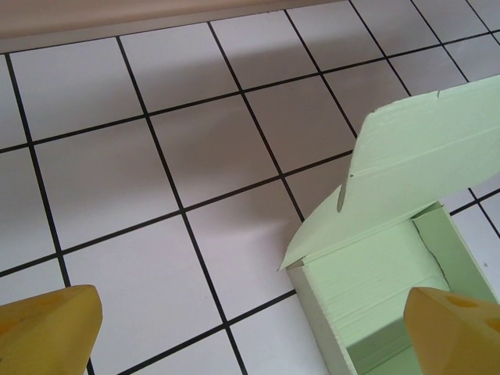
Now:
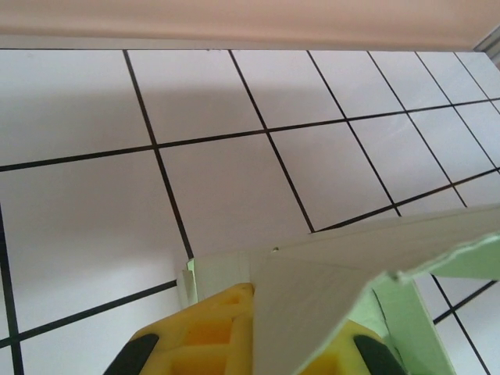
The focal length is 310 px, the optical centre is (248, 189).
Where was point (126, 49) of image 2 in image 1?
[209, 21]
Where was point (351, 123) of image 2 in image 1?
[390, 60]
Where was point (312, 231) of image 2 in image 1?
hidden
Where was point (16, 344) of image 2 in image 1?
[184, 214]
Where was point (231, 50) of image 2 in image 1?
[286, 10]
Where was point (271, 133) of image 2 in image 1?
[324, 75]
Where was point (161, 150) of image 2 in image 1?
[246, 94]
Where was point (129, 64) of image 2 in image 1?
[213, 33]
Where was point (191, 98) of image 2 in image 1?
[261, 53]
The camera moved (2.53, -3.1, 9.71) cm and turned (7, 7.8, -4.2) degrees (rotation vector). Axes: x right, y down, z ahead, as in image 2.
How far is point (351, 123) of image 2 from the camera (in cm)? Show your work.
Match in image 1: (390, 60)
Lens distortion: small
Without the rotation = (390, 60) rotated by (-7, -7.8, 4.2) degrees = (344, 116)
Shift in x = 344 - 351 = -7 px, too small to triangulate
Depth ~ 32.4 cm
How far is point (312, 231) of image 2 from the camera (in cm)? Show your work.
Match in image 1: hidden, so can't triangulate
Depth ~ 24.9 cm
